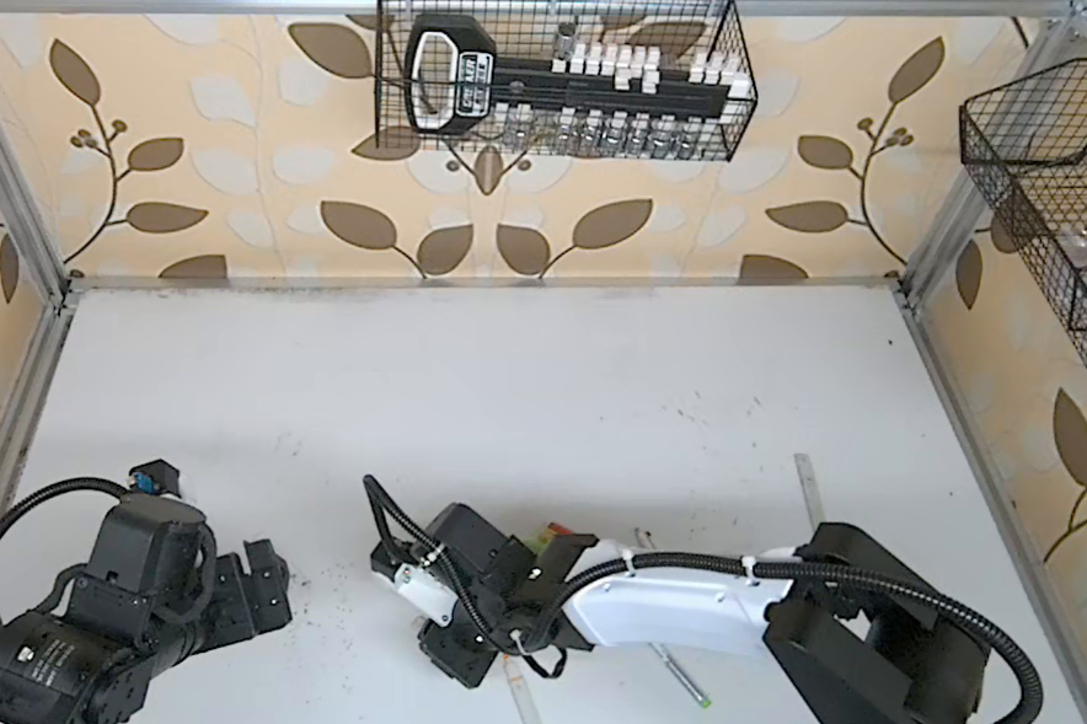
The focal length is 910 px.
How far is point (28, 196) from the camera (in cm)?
118.3
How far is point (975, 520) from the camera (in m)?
1.002
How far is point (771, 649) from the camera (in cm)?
49.8
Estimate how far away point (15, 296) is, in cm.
121.2
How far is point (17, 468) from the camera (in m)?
1.087
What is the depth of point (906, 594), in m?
0.516
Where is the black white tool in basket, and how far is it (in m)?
(455, 81), 0.865 m
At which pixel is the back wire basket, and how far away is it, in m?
(635, 53), 0.831 m
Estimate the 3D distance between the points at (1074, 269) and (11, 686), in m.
0.812
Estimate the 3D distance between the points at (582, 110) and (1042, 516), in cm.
69.2
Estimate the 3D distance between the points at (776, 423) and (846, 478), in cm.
10.4
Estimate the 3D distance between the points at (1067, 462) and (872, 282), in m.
0.355
